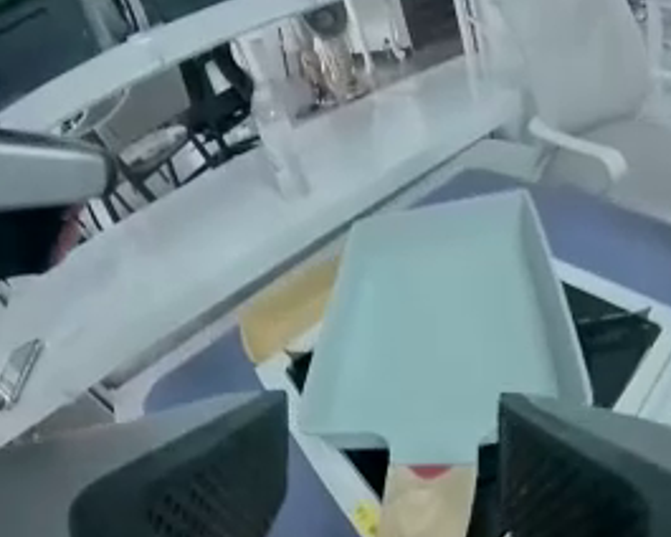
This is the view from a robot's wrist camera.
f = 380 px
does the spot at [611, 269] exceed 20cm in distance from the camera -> yep
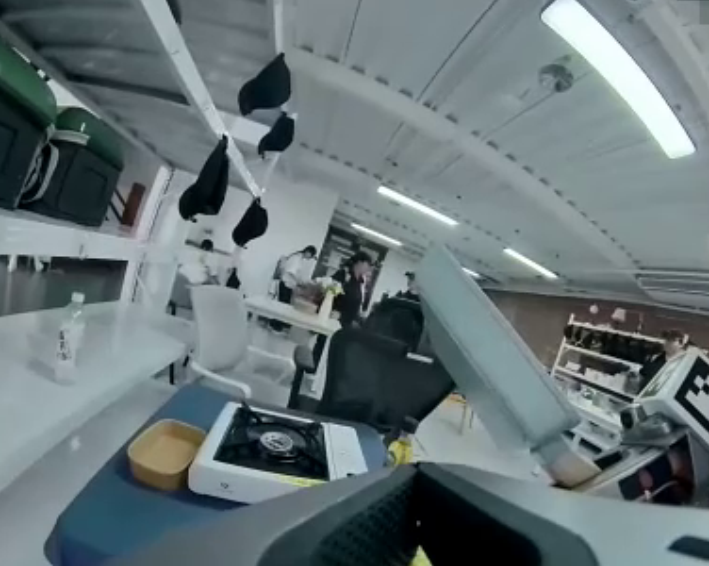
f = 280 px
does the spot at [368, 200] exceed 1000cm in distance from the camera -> nope
